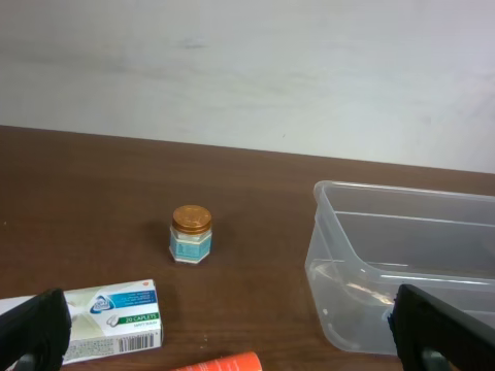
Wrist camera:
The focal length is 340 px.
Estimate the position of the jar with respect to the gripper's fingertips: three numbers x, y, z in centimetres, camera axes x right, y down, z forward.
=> (-4.3, 0.6, 23.6)
